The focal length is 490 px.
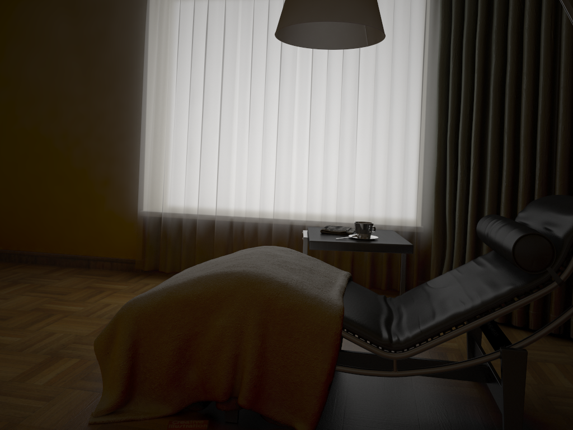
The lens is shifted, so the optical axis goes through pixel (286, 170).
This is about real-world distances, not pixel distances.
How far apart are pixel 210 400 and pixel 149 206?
7.20ft

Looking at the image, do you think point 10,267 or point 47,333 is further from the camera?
point 10,267

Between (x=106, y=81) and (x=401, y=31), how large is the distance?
7.40 ft

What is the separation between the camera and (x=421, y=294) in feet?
6.56

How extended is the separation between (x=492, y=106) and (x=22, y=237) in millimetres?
3638

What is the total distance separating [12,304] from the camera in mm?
2902

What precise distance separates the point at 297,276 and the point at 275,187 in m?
1.72

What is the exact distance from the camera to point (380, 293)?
346 centimetres

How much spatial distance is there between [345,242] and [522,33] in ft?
5.31

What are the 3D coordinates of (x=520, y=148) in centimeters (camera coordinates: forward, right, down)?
(278, 132, -12)

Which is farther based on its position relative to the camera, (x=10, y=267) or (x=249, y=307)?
(x=10, y=267)

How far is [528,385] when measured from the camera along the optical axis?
6.74ft

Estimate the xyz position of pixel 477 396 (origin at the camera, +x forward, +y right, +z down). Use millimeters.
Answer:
(1942, 749, 886)

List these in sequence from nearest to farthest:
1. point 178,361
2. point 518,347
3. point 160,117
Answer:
point 518,347
point 178,361
point 160,117

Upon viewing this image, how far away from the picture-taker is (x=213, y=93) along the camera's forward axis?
11.9 ft

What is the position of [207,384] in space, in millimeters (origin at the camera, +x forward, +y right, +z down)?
(1683, -268, 730)

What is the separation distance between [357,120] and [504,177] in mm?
1034

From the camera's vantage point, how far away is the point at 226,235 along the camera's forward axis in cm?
360

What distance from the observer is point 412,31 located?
3354 mm

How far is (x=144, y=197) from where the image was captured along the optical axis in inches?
147

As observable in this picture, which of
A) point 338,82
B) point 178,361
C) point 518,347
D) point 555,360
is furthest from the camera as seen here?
point 338,82

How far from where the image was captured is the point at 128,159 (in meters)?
3.83

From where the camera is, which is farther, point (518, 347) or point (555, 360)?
point (555, 360)
